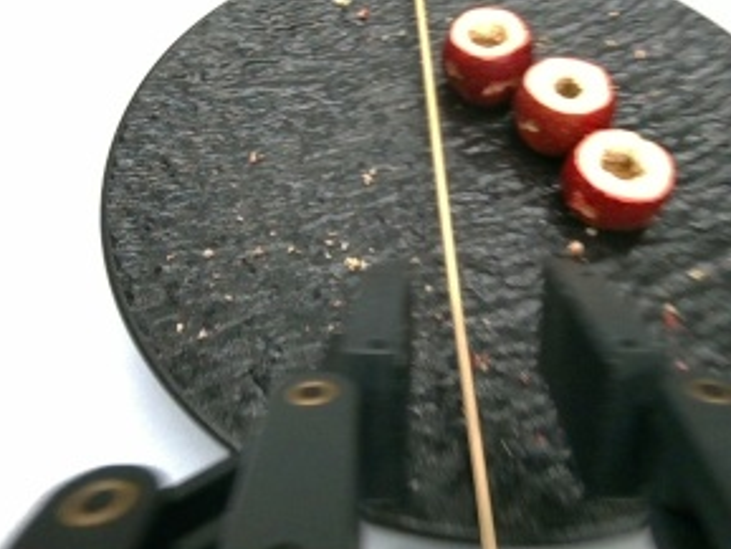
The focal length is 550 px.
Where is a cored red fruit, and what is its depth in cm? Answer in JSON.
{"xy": [618, 170], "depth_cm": 15.7}
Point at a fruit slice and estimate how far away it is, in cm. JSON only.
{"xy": [567, 97], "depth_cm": 16.9}
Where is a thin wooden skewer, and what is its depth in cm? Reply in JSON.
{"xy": [484, 514], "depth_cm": 10.8}
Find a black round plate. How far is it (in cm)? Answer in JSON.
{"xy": [276, 112], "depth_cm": 17.1}
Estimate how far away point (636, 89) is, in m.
0.187
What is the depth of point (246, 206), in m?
0.152
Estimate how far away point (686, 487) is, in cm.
6.3
